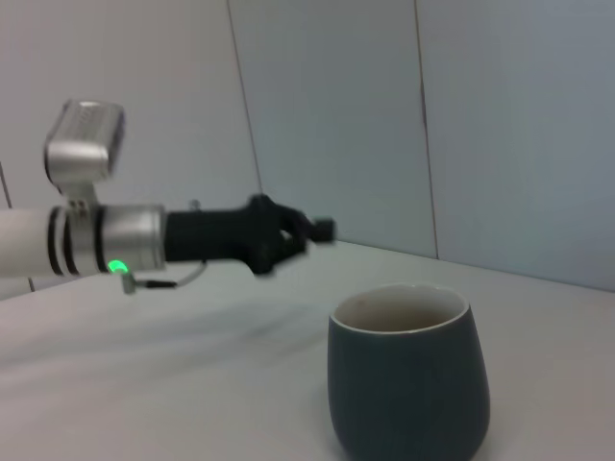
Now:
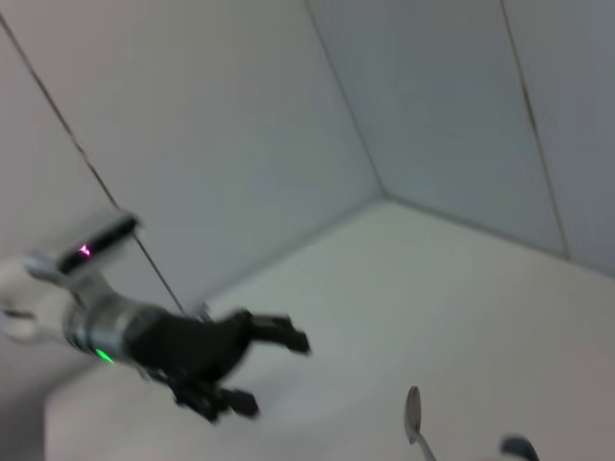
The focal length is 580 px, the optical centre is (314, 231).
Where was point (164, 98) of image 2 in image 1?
[85, 81]
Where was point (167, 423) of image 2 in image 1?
[11, 360]
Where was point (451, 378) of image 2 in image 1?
hidden
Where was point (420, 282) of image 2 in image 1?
[307, 277]
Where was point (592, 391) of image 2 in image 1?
hidden
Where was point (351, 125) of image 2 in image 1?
[253, 167]
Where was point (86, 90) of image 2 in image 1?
[11, 47]
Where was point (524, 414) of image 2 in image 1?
hidden
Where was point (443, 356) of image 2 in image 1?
[329, 314]
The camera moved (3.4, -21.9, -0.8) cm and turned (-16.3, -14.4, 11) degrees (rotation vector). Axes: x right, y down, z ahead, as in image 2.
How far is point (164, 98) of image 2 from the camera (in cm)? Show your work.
Same point in image 1: (85, 81)
Lens distortion: small
With the camera's turn undone = (85, 81) rotated by (16.3, 14.4, -11) degrees = (185, -58)
Shift in y = -58 - 98 = -156 px
Pixels from centre = -58 - 231 = -289 px
Depth = (focal length * move down - pixels from centre * move ahead) / shift = (580 * (-21.9) - (-289) * (-0.8)) / (-156) = (-12702 - 231.2) / (-156) = -12933.2 / (-156) = 82.9 cm
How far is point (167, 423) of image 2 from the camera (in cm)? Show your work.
Same point in image 1: (11, 360)
Lens distortion: small
With the camera's turn undone = (11, 360) rotated by (16.3, 14.4, -11) degrees = (195, 225)
Shift in y = 225 - 423 = -198 px
Pixels from centre = 225 - 231 = -6 px
Depth = (focal length * move down - pixels from centre * move ahead) / shift = (580 * (-21.9) - (-6) * (-0.8)) / (-198) = (-12702 - 4.8) / (-198) = -12706.8 / (-198) = 64.2 cm
